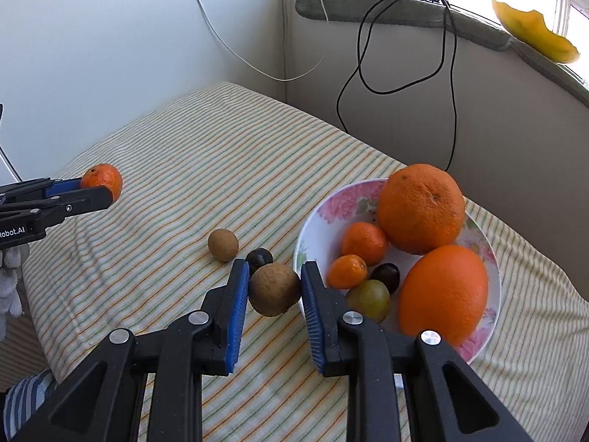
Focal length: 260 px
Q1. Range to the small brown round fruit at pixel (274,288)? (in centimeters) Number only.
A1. 10.8

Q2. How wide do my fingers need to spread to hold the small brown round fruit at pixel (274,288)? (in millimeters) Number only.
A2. 25

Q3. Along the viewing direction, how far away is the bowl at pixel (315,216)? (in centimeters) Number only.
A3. 20.2

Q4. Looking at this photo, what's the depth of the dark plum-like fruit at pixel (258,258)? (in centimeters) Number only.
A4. 19.3

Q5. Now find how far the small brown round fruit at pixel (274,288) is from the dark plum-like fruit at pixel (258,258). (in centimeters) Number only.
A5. 8.6

